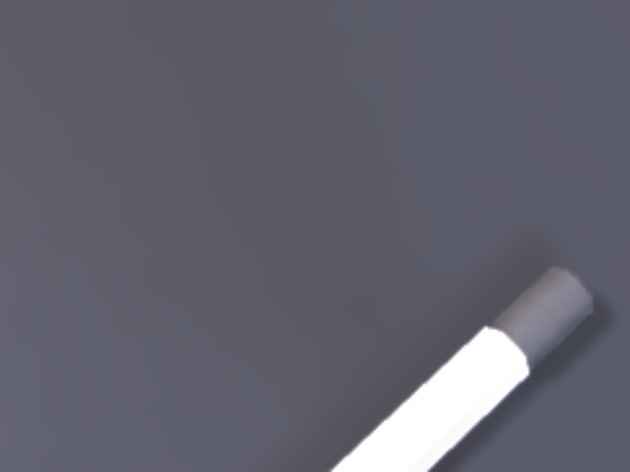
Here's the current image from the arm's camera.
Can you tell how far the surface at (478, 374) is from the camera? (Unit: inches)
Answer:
Depth: 7.8 inches.
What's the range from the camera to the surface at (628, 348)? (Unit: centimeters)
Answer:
That's 21.1 centimeters.
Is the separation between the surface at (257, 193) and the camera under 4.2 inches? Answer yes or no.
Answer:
no
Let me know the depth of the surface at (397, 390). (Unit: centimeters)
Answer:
Roughly 20.6 centimeters.
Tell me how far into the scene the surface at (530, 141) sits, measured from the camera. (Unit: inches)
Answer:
Roughly 8.6 inches.
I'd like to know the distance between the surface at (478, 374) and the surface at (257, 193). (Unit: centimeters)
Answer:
Roughly 4.1 centimeters.
